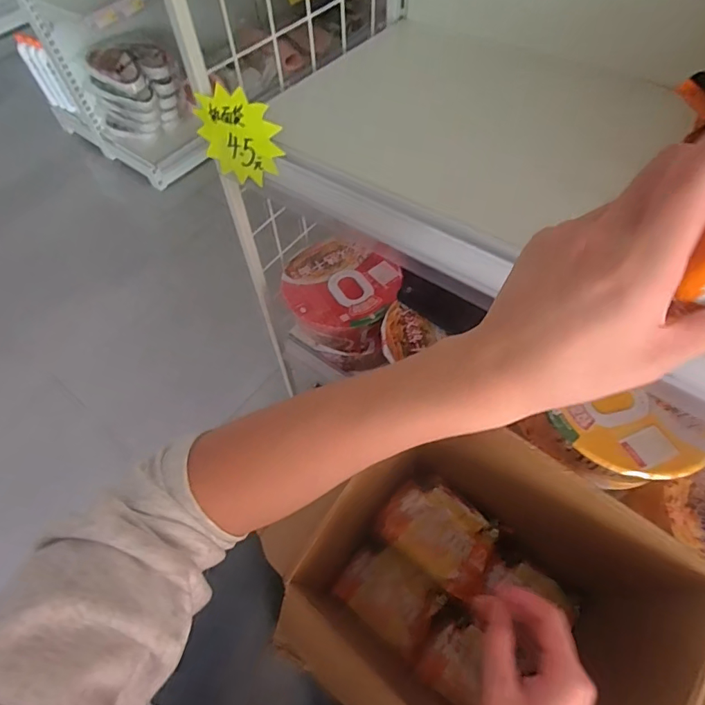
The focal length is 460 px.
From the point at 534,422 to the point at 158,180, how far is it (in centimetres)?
178.2

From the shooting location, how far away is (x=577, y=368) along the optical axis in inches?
8.09

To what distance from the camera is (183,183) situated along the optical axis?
188.1 centimetres

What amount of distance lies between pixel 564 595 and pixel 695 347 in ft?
1.716

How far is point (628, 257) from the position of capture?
0.573 feet

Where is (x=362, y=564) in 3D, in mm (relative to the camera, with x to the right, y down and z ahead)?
(15, 308, 666)

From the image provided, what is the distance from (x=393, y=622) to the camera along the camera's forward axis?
0.616m

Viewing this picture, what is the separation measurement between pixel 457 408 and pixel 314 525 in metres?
0.233

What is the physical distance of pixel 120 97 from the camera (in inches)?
62.32

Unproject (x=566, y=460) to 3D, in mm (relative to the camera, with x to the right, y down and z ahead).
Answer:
(225, 114, 481)

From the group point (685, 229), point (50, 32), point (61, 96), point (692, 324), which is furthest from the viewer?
point (61, 96)

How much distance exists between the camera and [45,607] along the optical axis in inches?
7.35

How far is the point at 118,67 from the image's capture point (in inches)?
61.16

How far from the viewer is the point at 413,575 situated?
2.111 feet

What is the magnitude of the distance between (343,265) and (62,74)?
165.6 cm

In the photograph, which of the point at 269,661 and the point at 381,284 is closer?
the point at 269,661

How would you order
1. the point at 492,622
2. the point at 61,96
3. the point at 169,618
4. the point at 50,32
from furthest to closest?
the point at 61,96 > the point at 50,32 > the point at 492,622 > the point at 169,618

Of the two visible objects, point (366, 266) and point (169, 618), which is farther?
point (366, 266)

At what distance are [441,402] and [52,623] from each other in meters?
0.193

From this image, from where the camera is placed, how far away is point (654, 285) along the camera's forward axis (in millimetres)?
174

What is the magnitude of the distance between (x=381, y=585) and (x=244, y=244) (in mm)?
502

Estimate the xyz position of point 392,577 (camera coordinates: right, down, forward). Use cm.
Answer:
(5.6, 31.8, 64.6)

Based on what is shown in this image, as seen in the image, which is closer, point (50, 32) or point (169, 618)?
point (169, 618)
